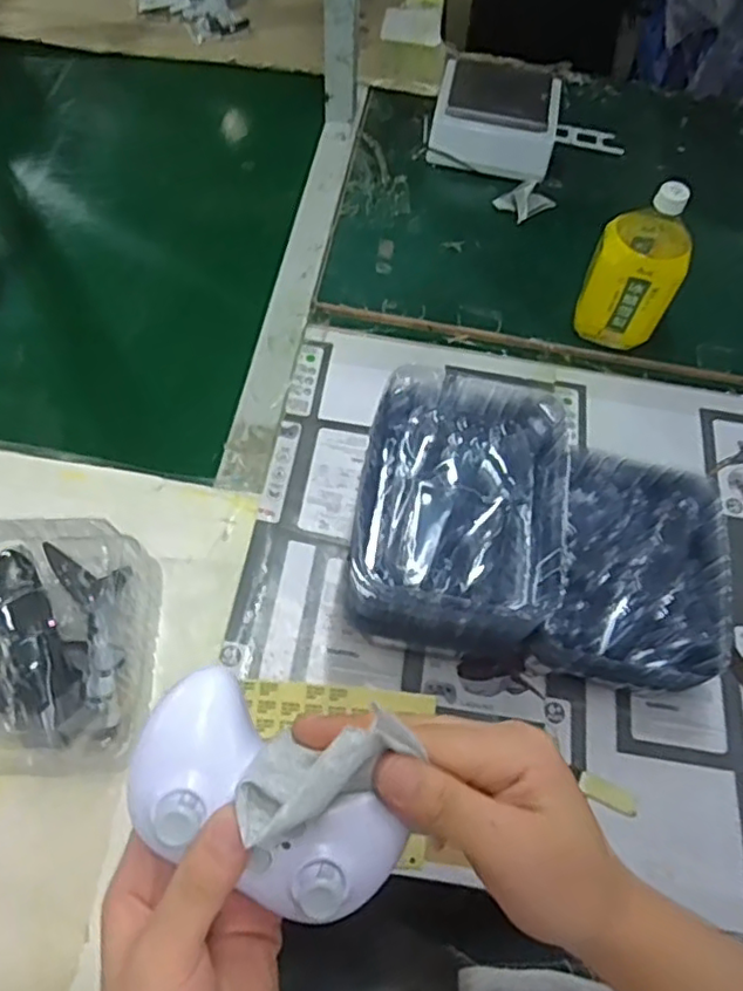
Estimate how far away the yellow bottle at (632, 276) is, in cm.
80.0
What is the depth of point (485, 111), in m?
0.946
